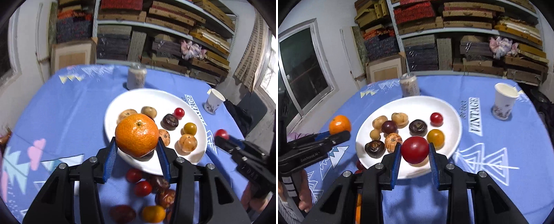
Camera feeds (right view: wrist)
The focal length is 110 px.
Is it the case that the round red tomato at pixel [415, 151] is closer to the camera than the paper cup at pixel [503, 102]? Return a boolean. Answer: True
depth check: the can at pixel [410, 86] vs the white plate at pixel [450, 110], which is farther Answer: The can.
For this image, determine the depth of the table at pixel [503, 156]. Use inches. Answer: 6.2 in.
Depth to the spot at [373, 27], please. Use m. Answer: 1.174 m.
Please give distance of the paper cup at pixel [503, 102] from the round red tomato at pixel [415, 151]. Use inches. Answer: 9.7 in.
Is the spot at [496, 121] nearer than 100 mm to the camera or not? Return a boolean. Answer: False
